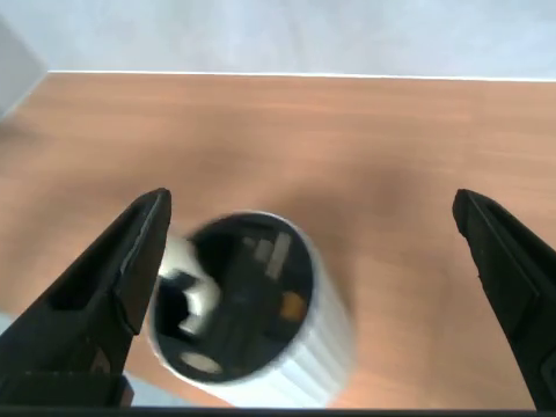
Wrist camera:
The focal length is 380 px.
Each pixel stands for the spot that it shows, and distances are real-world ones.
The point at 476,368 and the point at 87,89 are 1056 mm apart.
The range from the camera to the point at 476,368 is 404 mm.
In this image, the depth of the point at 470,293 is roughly 450 mm.
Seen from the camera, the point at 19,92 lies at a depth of 1048 mm.
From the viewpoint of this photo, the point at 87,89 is 1005 mm away.
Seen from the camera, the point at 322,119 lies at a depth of 699 mm.
